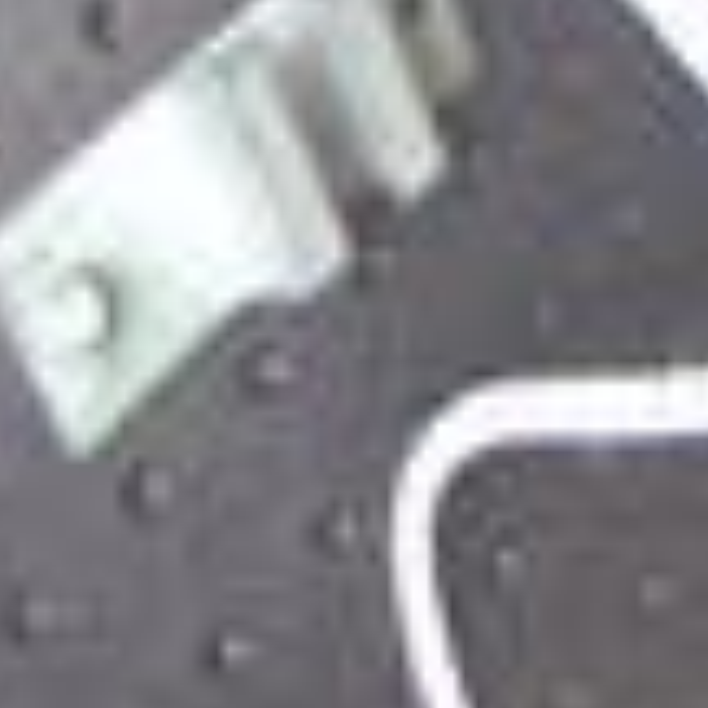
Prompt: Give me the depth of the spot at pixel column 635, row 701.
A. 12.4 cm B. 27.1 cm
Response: B.

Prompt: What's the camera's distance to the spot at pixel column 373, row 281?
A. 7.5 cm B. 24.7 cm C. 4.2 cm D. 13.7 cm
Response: B.

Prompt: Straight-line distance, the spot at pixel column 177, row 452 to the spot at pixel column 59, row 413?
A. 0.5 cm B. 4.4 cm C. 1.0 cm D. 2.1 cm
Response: D.

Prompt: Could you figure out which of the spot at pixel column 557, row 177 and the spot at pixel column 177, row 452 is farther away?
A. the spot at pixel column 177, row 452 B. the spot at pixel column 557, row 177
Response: B.

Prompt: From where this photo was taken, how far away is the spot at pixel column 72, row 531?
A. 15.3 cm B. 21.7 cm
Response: B.

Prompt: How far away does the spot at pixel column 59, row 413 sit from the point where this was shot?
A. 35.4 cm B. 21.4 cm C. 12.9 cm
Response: B.

